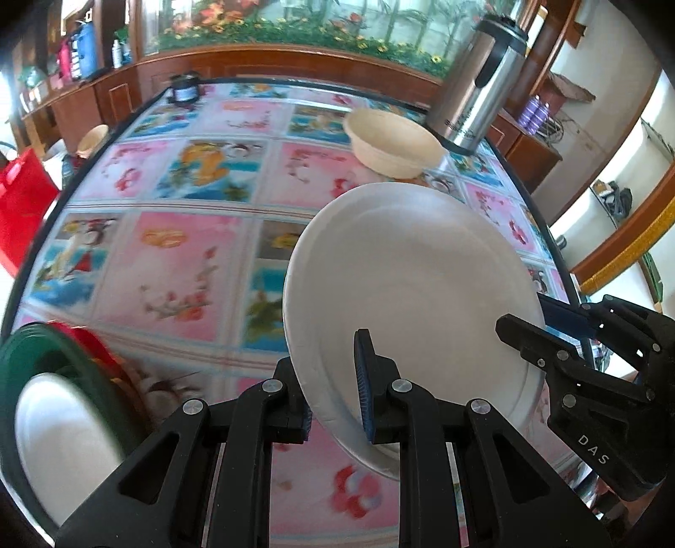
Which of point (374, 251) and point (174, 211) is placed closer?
point (374, 251)

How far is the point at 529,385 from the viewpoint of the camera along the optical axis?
0.102 m

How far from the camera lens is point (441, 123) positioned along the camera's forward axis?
396 mm

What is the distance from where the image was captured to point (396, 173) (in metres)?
0.309

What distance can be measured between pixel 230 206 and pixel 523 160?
5.054 feet

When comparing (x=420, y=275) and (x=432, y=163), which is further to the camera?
(x=432, y=163)

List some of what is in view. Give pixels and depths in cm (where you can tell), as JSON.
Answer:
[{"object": "green plate", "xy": [63, 350]}, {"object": "white plate", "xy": [422, 295], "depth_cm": 15.5}, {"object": "counter", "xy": [177, 270], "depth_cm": 20.1}, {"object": "small dark jar", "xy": [184, 89], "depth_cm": 32.3}, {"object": "white dish", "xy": [59, 443]}]

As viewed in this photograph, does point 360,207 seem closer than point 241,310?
Yes

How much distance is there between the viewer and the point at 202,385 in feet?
0.529

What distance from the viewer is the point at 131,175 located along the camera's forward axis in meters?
0.245

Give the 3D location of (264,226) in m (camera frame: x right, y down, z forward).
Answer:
(-0.068, -0.047, 0.242)

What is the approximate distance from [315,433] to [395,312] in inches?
4.10

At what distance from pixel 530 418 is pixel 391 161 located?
287 mm

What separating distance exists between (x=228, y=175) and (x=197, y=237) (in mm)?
95

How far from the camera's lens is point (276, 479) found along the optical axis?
0.137 meters

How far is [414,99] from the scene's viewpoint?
101.0 cm

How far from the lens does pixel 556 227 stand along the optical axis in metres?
0.983

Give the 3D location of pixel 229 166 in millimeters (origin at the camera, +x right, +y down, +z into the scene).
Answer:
(-127, -132, 278)
